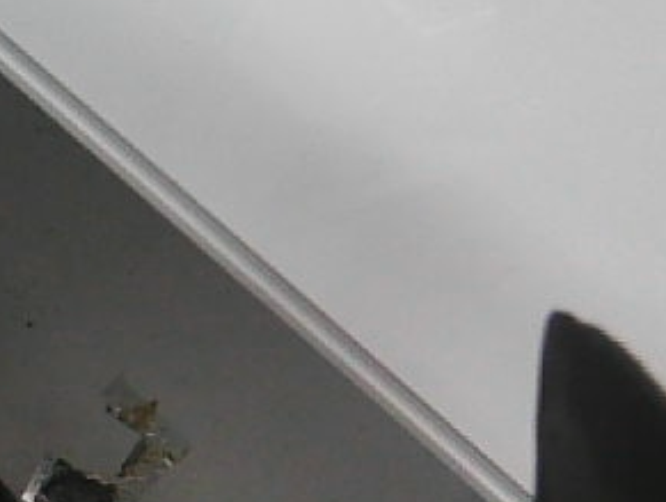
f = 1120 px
Q1. Depth to the point at column 184, row 422, please.
A1. approx. 1075 millimetres

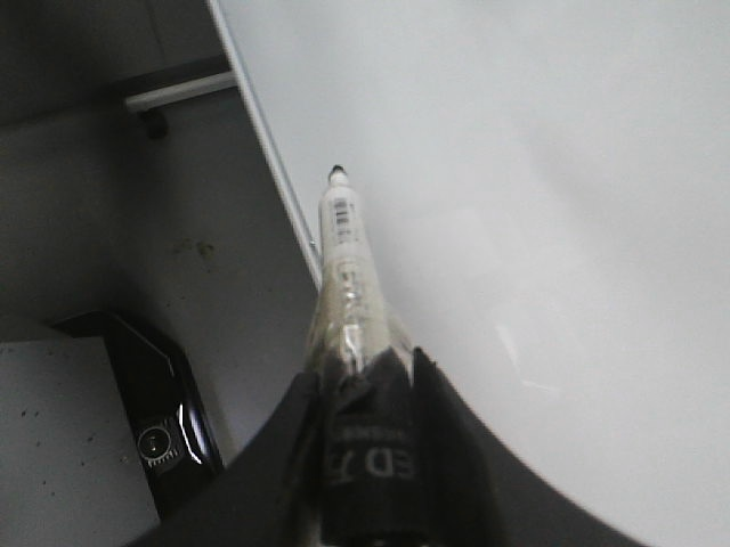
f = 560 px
Q2. Depth to the point at column 26, row 454, please.
A2. approx. 614 millimetres

